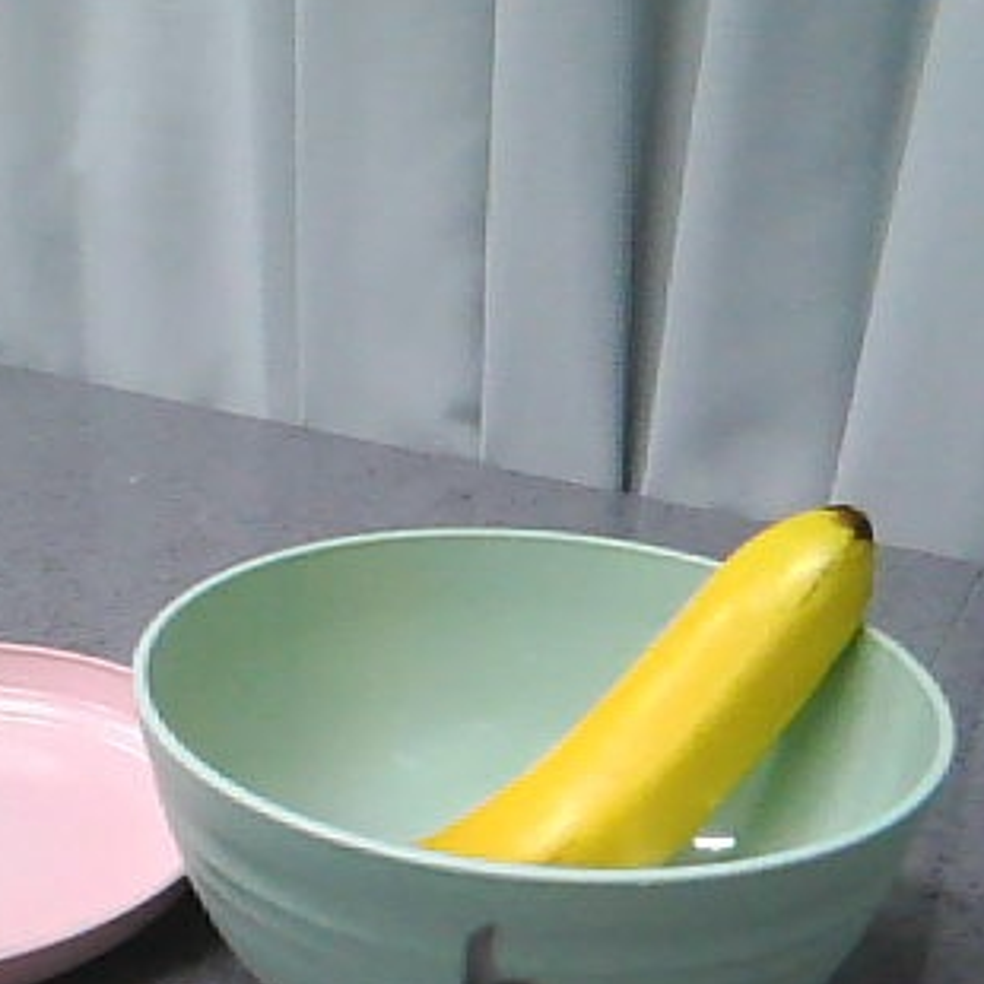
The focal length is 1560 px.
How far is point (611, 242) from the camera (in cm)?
79.3
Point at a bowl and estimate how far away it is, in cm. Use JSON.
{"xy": [341, 690], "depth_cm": 46.4}
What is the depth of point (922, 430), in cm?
76.1
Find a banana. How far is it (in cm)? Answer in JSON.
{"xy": [620, 788], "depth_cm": 39.8}
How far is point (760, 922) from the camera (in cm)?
31.4
